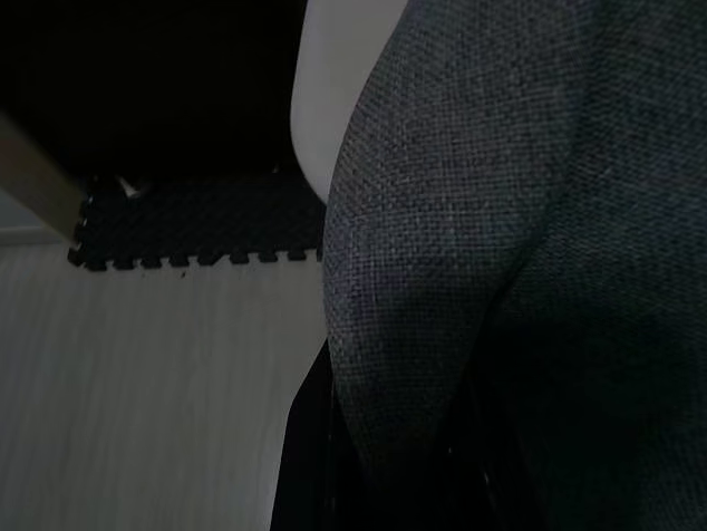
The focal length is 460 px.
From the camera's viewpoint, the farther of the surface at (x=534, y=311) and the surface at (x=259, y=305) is the surface at (x=259, y=305).
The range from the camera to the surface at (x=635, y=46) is 60mm.
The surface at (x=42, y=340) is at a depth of 826mm.
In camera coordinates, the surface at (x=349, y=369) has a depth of 62mm.
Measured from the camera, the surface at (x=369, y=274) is 62mm away.
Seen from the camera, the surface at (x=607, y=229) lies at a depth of 67mm.
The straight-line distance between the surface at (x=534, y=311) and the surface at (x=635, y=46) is 41mm.
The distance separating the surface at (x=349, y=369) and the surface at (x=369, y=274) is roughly 13mm.
